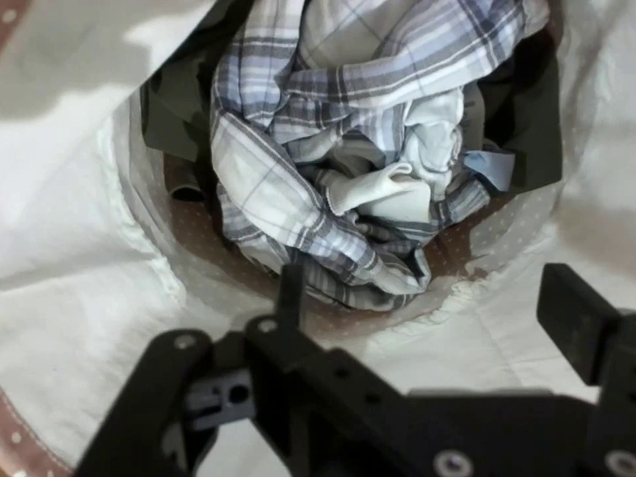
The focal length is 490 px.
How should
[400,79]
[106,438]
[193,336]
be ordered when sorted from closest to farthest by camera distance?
1. [106,438]
2. [193,336]
3. [400,79]

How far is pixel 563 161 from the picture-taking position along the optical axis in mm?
402

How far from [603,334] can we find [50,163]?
228 mm

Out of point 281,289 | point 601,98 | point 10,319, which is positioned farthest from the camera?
point 601,98

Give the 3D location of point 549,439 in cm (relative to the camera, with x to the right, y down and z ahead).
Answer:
(4.0, 3.5, 8.4)

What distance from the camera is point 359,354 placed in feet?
1.39

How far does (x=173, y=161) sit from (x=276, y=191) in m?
0.14

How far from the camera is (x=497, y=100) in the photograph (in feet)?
1.33

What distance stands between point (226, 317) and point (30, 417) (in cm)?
20.0

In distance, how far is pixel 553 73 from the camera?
395mm

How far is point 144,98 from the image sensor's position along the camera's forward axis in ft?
1.19

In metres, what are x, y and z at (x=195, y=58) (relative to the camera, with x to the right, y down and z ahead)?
(-0.086, -0.127, 0.346)

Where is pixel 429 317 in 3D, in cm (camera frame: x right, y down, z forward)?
(9.9, 7.0, 42.8)

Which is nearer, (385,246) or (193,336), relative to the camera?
(193,336)

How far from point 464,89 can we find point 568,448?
327mm

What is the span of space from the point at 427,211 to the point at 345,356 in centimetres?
29.1

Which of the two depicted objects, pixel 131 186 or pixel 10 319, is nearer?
pixel 10 319

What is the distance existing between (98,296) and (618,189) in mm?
349

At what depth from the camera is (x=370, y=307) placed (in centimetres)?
45.7

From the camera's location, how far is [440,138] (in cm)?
34.1

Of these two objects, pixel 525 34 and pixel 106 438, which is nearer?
pixel 106 438

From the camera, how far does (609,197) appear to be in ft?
1.10

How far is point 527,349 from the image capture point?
34.4 cm
